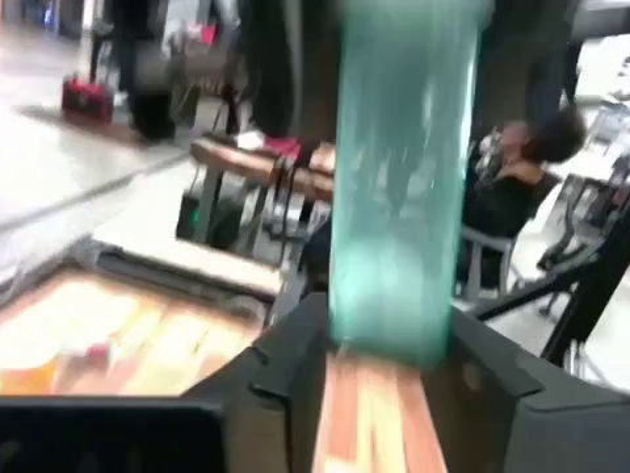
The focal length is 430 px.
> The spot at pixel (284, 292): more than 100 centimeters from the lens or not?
No
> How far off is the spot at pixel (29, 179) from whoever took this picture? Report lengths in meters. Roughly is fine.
3.10 meters
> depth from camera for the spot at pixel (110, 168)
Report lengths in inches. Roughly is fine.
145 inches
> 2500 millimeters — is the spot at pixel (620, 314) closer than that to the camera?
No
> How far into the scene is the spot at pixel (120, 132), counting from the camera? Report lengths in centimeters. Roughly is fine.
486 centimeters
